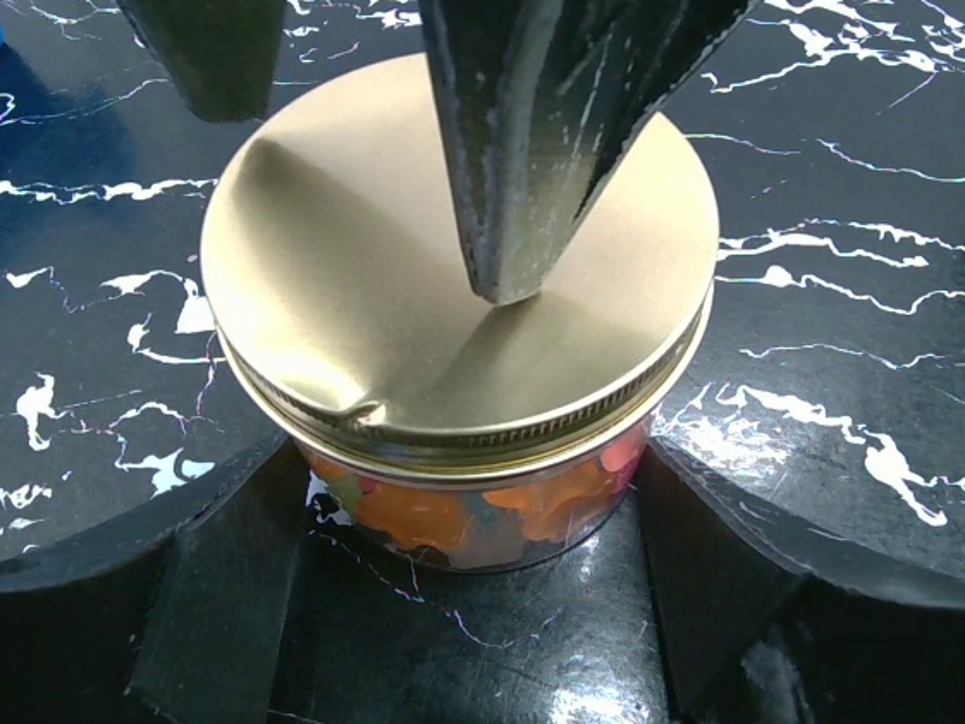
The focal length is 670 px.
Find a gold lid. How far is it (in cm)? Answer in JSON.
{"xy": [358, 334], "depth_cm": 9.3}
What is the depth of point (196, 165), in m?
0.22
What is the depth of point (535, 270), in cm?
8.7
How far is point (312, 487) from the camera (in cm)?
15.5
